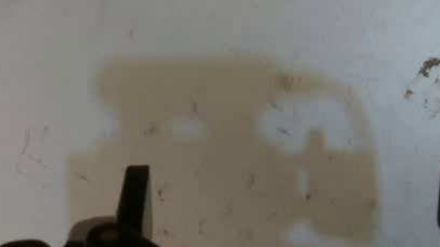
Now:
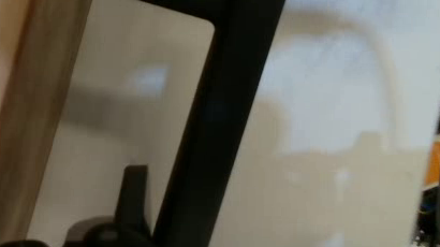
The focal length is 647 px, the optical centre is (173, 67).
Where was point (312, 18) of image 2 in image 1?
out of view
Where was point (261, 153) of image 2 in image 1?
out of view
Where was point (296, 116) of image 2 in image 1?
out of view
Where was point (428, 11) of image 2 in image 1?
out of view
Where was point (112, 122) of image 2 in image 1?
out of view
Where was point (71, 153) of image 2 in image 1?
out of view
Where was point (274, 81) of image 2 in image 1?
out of view
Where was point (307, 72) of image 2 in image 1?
out of view
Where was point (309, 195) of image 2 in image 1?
out of view
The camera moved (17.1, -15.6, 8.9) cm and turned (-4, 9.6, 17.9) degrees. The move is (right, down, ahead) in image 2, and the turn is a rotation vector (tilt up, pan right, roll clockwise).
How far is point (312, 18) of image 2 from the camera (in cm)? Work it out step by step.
In image 1: out of view, so can't triangulate
Estimated depth ≈ 24.0 cm
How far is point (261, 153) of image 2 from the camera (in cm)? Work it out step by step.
In image 1: out of view, so can't triangulate
Estimated depth ≈ 24.6 cm
